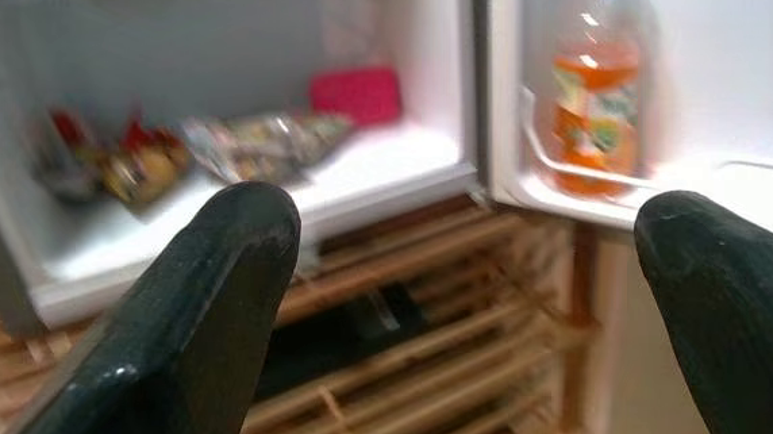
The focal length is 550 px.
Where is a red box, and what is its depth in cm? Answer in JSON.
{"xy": [357, 92], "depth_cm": 58.0}
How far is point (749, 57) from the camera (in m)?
0.349
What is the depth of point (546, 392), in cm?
73.7
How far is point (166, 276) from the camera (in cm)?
6.6
